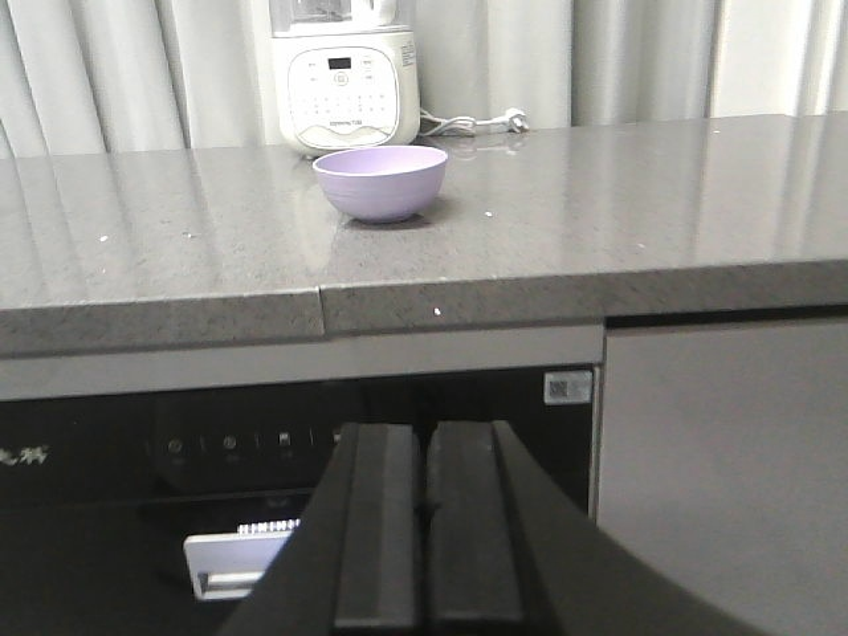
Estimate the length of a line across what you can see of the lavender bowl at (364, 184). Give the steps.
Physical span ≈ 11.6 cm
Endpoints: (319, 184), (440, 184)
Span in the image = 440 - 319 = 121 px
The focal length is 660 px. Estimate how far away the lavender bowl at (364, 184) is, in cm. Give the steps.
Distance from the camera = focal length × physical span / span in the image = 660 × 11.6 / 121 = 63.3 cm
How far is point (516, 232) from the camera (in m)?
0.61
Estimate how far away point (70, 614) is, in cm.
65.1
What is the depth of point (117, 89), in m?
1.09
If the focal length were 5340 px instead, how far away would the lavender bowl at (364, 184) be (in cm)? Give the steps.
Distance from the camera = focal length × physical span / span in the image = 5340 × 11.6 / 121 = 511.9 cm
